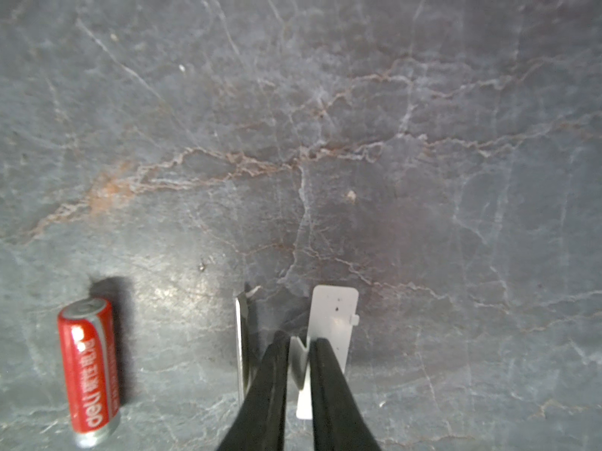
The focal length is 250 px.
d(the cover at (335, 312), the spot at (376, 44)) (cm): 8
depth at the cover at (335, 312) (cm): 10
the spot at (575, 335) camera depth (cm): 11
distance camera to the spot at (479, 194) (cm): 9
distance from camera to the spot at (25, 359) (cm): 9
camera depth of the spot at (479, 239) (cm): 9
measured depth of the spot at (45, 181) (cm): 8
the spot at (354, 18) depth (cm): 7
